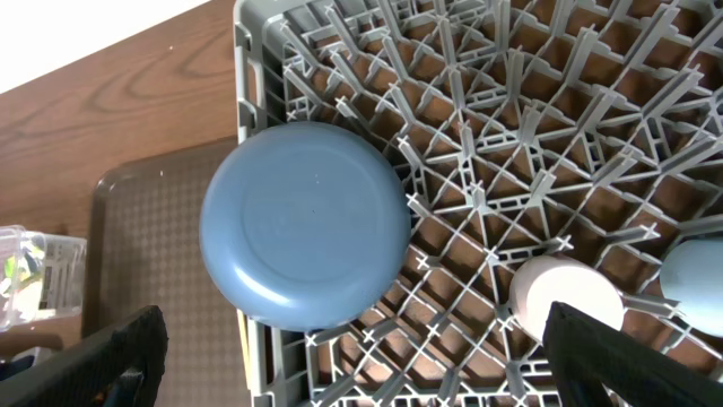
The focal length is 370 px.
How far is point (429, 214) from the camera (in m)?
0.373
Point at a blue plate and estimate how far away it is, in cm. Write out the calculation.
Pixel: (305, 213)
Edges: (229, 301), (377, 153)
Size in the image = √((377 − 229)² + (301 − 153)²) = 209 px
Real size ≈ 18.2 cm
Distance = focal length × real size ÷ size in the image = 370 × 18.2 ÷ 209 = 32.2 cm
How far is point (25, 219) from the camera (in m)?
0.618
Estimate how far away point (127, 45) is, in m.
0.610
